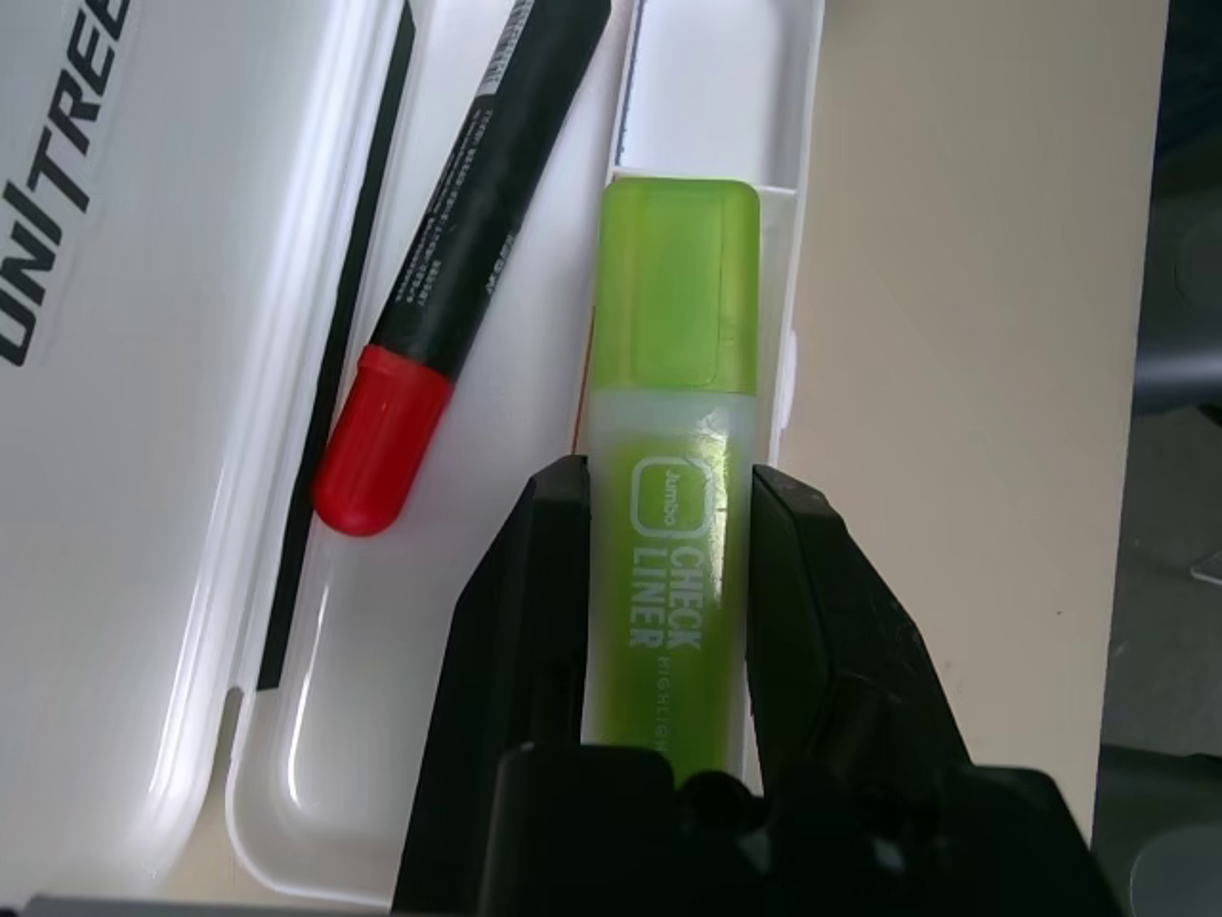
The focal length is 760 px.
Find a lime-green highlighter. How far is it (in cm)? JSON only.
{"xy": [673, 447], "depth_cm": 10.7}
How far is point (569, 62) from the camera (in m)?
0.15
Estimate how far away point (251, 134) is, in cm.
12.7
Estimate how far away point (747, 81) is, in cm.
15.9
